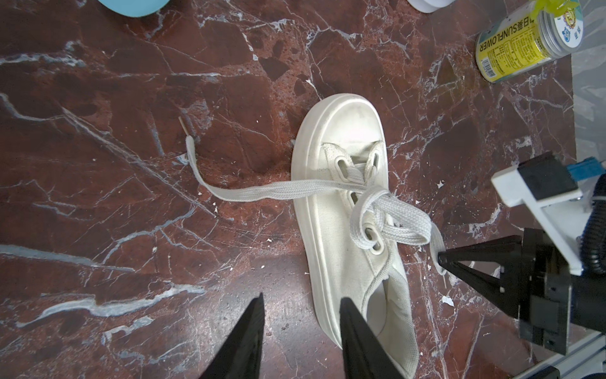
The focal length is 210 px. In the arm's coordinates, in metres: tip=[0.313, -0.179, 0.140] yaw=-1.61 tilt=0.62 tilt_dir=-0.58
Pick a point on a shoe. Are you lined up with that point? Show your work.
Shoe: pixel (354, 221)
Going straight down, the gripper lands at: (254, 249)
Gap right in the picture ≈ 0.059 m
Gap up in the picture ≈ 0.031 m
Picture right, in the arm's axes = (cos(yaw), sin(yaw)) = (cos(-1.61), sin(-1.61)) = (-0.039, -0.999)
Picture up, in the arm's axes = (-sin(yaw), cos(yaw)) = (0.999, -0.039)
Move = gap right * picture right + gap up * picture up = 0.059 * (-0.039, -0.999) + 0.031 * (0.999, -0.039) = (0.029, -0.060) m
Goal = tip + move = (0.313, -0.179) + (0.029, -0.060) = (0.342, -0.239) m
Length of the move = sqrt(0.029^2 + (-0.060)^2) = 0.067 m
Lined up (within 0.02 m)? 0.067 >= 0.02, so no
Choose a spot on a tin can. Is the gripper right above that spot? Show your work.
Tin can: pixel (522, 42)
Going straight down, the gripper lands at: (254, 249)
Gap right in the picture ≈ 0.349 m
Gap up in the picture ≈ 0.248 m
Picture right, in the arm's axes = (cos(yaw), sin(yaw)) = (cos(-1.61), sin(-1.61)) = (-0.039, -0.999)
Picture up, in the arm's axes = (-sin(yaw), cos(yaw)) = (0.999, -0.039)
Move = gap right * picture right + gap up * picture up = 0.349 * (-0.039, -0.999) + 0.248 * (0.999, -0.039) = (0.234, -0.358) m
Goal = tip + move = (0.313, -0.179) + (0.234, -0.358) = (0.547, -0.537) m
Length of the move = sqrt(0.234^2 + (-0.358)^2) = 0.428 m
Lined up (within 0.02 m)? 0.428 >= 0.02, so no
